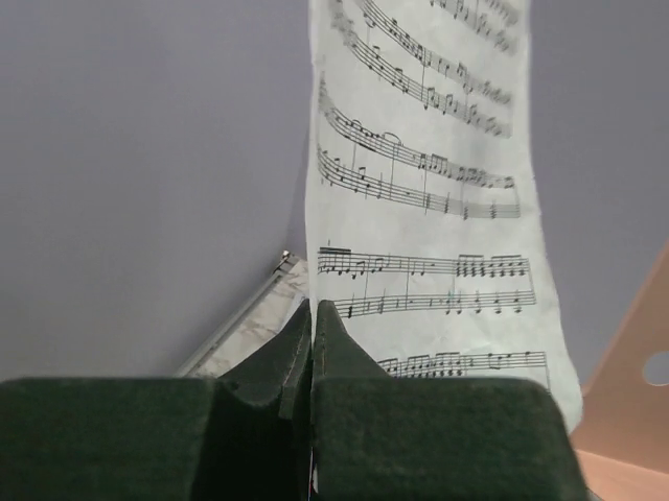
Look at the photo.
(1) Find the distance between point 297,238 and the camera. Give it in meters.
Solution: 0.928 m, roughly.
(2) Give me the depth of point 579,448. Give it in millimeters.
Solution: It's 216 mm away.
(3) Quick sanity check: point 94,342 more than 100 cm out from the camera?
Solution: no
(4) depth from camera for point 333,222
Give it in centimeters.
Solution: Depth: 16.1 cm.
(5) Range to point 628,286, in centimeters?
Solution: About 68.4 cm.
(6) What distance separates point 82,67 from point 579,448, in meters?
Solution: Just about 0.420 m.
